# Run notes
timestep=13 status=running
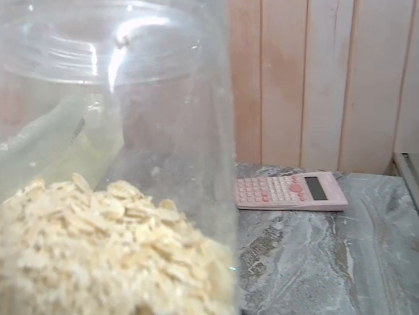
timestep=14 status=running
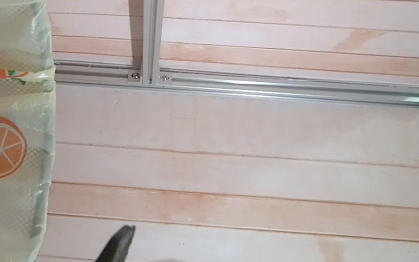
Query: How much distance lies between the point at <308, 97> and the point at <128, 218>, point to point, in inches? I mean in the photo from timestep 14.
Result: approx. 16.8 inches
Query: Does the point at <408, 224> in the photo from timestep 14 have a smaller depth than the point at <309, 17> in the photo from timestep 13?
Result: no
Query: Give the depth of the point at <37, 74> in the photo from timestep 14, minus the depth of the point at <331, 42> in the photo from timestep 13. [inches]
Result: -15.0 inches
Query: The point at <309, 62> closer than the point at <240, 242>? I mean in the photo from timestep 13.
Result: no
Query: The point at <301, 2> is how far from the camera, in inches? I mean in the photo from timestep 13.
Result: approx. 24.9 inches
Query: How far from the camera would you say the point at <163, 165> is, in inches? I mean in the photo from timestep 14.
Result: approx. 28.2 inches
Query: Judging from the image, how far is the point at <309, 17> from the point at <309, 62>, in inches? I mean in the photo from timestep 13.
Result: approx. 2.8 inches
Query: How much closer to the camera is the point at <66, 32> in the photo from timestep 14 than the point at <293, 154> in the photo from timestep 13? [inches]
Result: 6.0 inches
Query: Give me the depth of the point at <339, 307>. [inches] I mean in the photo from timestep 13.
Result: approx. 17.9 inches
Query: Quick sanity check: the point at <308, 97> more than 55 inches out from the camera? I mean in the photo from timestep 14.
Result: no
